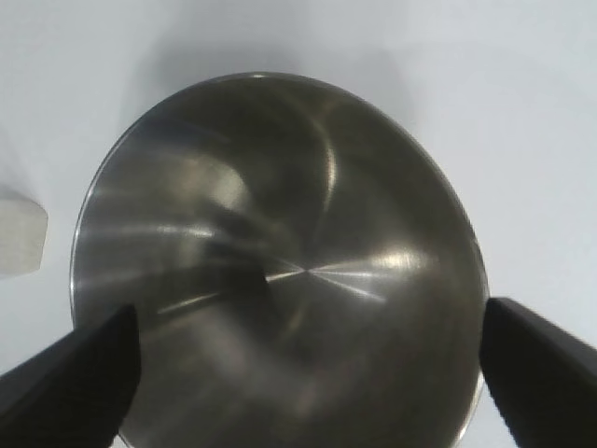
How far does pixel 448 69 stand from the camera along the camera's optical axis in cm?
28.6

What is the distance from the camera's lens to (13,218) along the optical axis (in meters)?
0.301

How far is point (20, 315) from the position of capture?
348mm

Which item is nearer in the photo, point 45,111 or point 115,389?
point 115,389

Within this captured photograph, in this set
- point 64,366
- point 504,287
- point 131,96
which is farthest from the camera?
point 131,96

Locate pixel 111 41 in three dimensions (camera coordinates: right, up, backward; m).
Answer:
(-0.137, 0.124, -0.347)

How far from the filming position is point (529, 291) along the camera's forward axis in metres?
0.273

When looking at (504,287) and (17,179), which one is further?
(17,179)

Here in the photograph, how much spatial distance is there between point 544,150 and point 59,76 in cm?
33.5

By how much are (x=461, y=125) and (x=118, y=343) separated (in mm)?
236

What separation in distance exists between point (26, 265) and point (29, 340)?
0.061 metres

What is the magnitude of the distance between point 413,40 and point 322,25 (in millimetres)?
60

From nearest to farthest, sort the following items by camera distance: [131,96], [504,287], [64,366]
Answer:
[64,366]
[504,287]
[131,96]

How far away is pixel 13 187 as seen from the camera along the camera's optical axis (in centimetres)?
36.0

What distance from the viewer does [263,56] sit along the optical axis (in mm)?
324

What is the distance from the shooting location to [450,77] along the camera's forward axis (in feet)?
0.938

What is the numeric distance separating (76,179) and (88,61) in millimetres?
88

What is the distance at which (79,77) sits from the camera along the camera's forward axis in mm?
354

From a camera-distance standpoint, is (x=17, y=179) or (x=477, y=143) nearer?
(x=477, y=143)

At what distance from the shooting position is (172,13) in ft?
1.134

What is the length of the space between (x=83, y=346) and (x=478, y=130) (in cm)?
24.8

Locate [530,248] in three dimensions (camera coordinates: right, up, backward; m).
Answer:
(0.129, -0.020, -0.273)

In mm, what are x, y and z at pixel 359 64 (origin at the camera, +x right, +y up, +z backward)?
(37, 94, -303)
